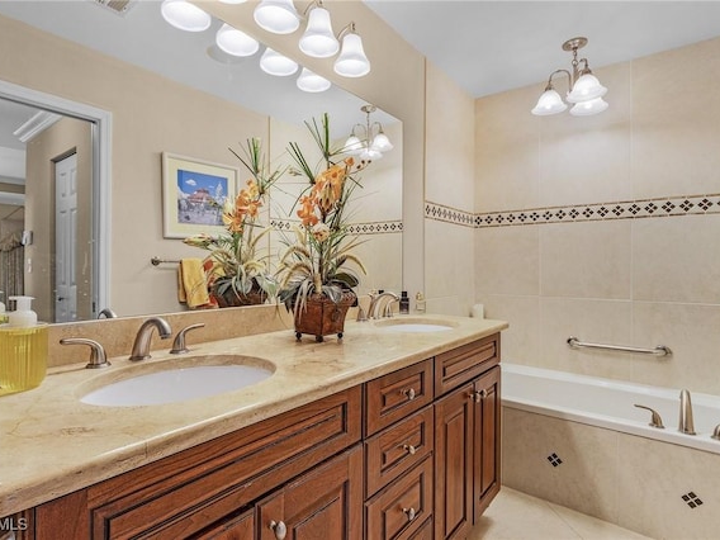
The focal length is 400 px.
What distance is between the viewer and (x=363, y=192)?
2.02 m

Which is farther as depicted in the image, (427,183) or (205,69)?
(427,183)

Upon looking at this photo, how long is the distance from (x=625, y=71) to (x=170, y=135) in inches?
104

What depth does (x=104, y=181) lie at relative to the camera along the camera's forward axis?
1080mm

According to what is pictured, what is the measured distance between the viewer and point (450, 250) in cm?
275

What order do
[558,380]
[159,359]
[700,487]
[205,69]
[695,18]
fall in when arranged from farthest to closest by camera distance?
[558,380] → [695,18] → [700,487] → [205,69] → [159,359]

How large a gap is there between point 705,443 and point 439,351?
4.34ft

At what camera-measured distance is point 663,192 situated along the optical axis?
93.9 inches

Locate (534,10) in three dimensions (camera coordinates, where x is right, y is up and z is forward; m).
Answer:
(0.84, 1.26, 1.98)

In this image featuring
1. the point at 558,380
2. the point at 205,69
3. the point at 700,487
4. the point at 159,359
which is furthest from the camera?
the point at 558,380

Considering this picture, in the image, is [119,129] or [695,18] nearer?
[119,129]

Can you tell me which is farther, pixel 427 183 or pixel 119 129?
pixel 427 183

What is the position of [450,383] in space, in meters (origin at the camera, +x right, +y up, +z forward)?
(0.32, -0.41, 1.45)

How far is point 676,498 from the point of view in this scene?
1785mm

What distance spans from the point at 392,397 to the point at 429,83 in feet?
6.78

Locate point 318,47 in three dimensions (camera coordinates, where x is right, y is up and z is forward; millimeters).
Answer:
(-167, 892, 1610)

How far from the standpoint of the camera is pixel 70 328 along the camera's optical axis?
3.26ft

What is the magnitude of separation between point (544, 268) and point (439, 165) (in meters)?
1.01

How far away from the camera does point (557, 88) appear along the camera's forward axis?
272 centimetres

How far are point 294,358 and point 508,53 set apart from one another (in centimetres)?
224

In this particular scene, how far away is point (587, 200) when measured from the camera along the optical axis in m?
2.62

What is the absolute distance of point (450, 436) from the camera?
1.44 metres

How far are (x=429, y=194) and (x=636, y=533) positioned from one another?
6.36 feet
